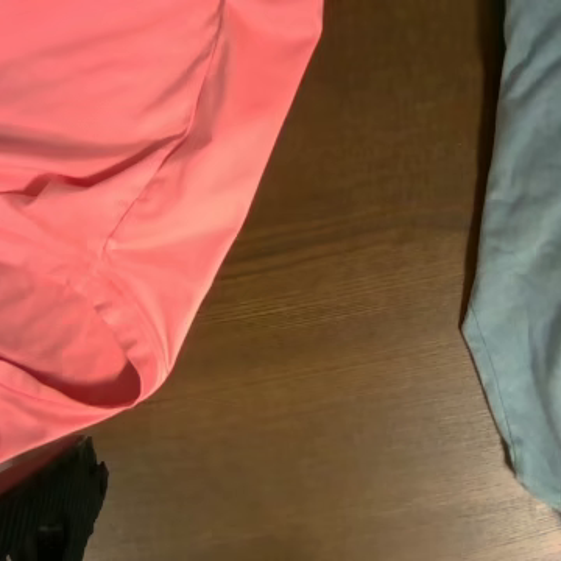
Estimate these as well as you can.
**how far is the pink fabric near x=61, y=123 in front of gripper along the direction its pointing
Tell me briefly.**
242 millimeters.

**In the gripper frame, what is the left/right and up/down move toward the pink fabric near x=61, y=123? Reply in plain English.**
Needs 165 millimeters left and 31 millimeters up to point at the pink fabric near x=61, y=123.

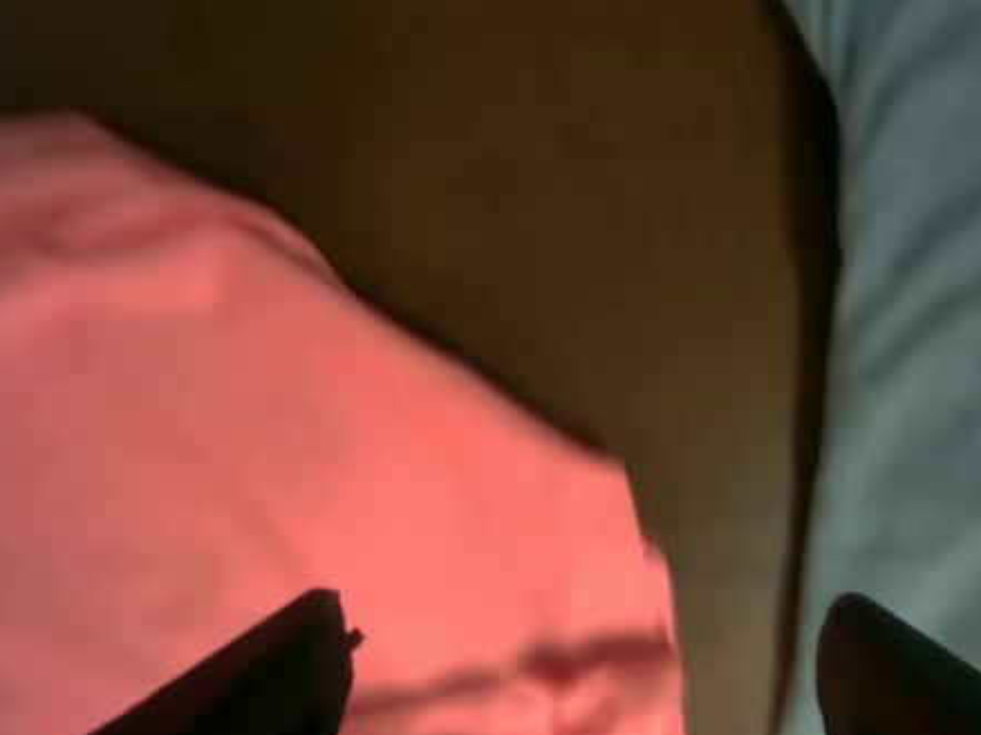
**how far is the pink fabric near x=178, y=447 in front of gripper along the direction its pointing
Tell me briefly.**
136 millimeters.

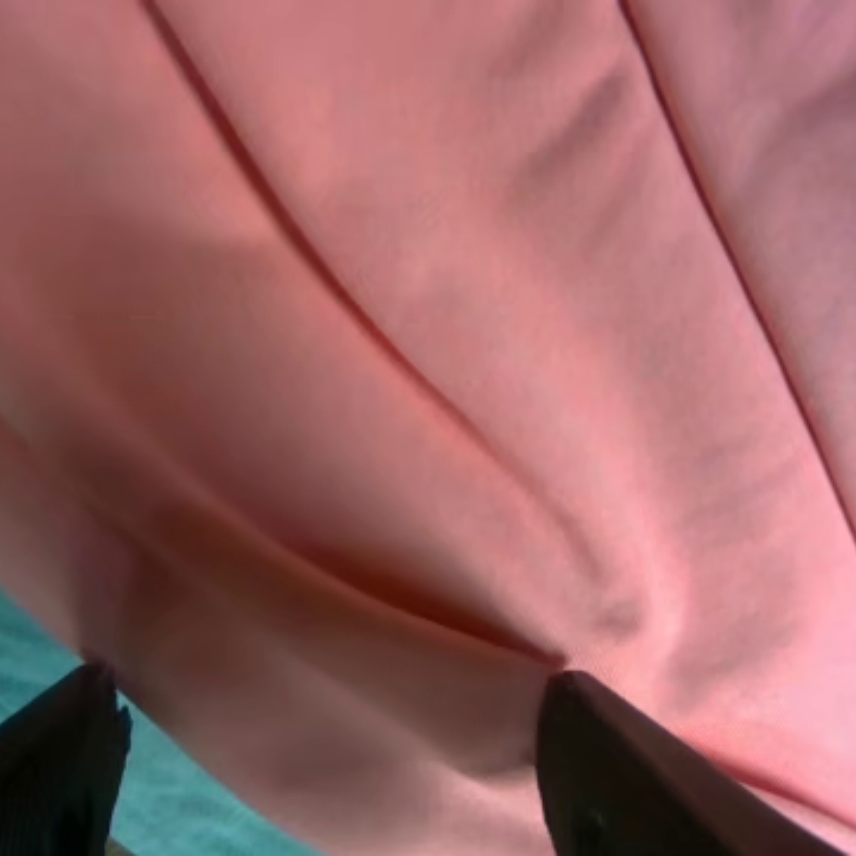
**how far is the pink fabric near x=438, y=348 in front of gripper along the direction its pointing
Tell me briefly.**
41 millimeters.

